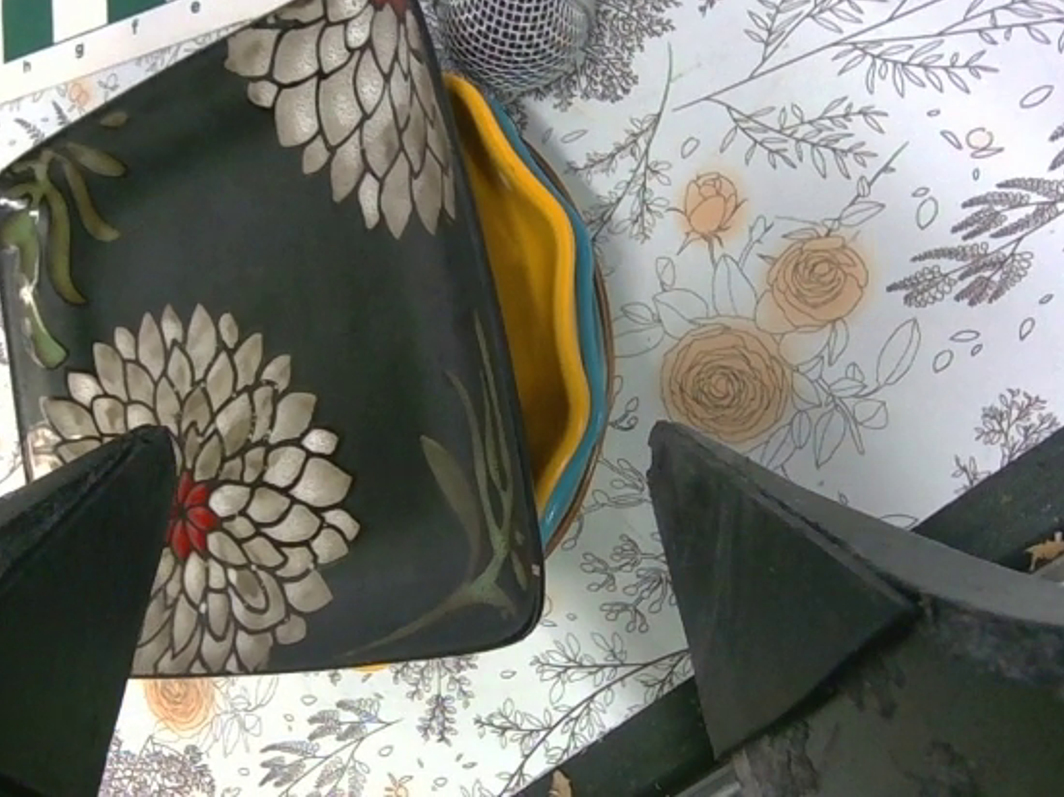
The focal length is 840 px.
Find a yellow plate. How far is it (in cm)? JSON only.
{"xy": [534, 283], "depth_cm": 23.3}
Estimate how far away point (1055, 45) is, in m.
0.223
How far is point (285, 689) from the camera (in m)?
0.333
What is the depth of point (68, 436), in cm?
30.5
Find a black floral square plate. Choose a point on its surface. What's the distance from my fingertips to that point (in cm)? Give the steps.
Where the fingertips would meet: at (409, 445), depth: about 14.9 cm
Black floral square plate: at (266, 354), depth: about 27.1 cm
Forward = object depth - fingertip depth = 27.1 - 14.9 = 12.2 cm
Right of the fingertips: about -4.7 cm
Down from the fingertips: about -1.4 cm
Distance = sqrt(forward^2 + right^2 + down^2) = sqrt(12.2^2 + (-4.7)^2 + (-1.4)^2) = 13.1 cm
